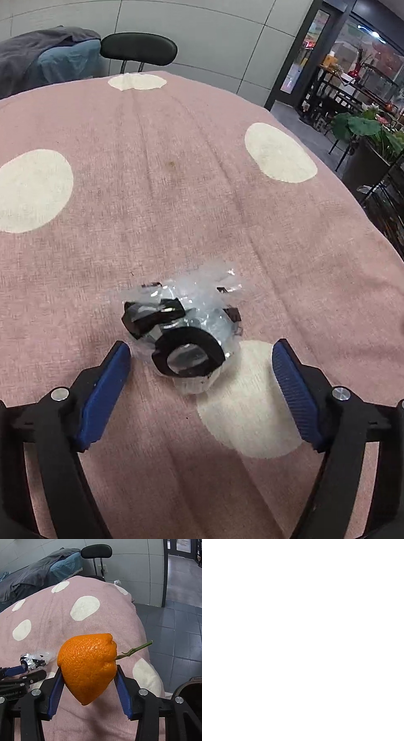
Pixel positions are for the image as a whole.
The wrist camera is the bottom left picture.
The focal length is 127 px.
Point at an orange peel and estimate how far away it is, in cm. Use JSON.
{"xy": [88, 667], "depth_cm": 9.7}
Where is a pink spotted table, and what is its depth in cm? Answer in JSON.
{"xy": [53, 611], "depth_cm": 31.2}
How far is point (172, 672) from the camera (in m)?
0.753
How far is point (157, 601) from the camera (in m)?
1.165
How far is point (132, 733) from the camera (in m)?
0.105
